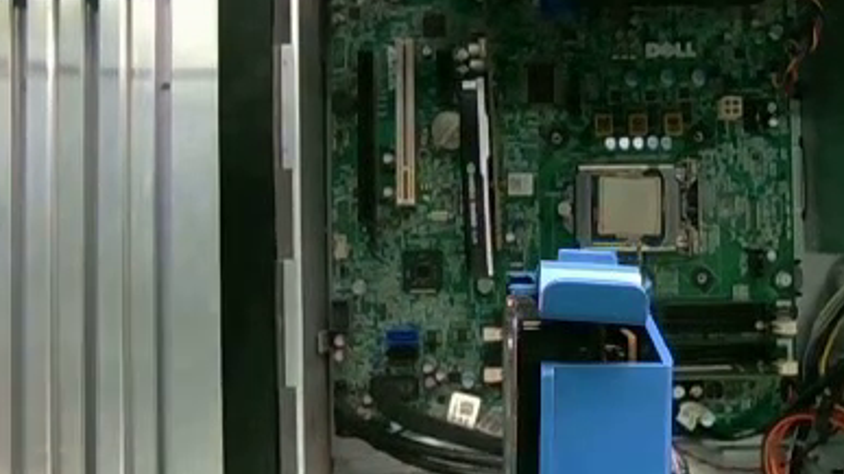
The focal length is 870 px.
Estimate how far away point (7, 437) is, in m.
0.464
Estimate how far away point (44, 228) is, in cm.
46.8
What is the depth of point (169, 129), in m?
0.470
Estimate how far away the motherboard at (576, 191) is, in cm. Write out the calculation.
True size ≈ 24.2 cm
Opposite edges: (332, 194), (792, 189)
Size in pixels = √((792 - 332)² + (194 - 189)²) = 460 px
Depth = focal length · true size / size in pixels = 870 · 24.2 / 460 = 45.8 cm
